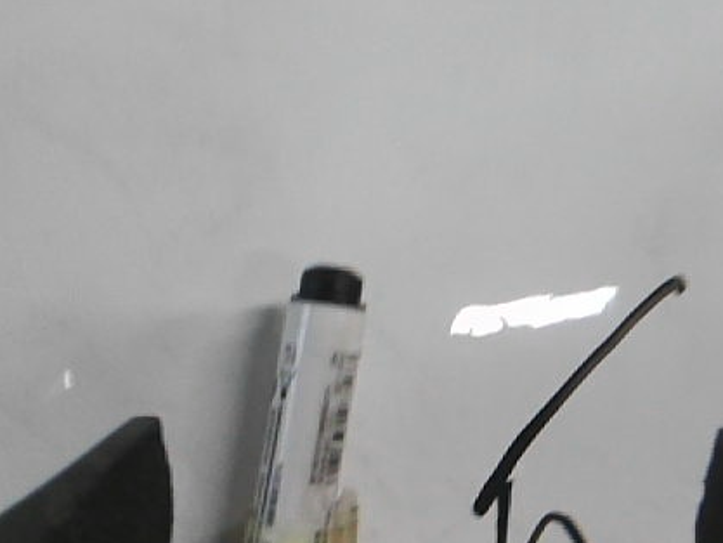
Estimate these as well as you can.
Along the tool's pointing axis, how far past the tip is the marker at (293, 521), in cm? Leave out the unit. 4.6
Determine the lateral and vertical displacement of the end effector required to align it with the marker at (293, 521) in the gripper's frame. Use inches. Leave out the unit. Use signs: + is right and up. [-1.2, -1.7]
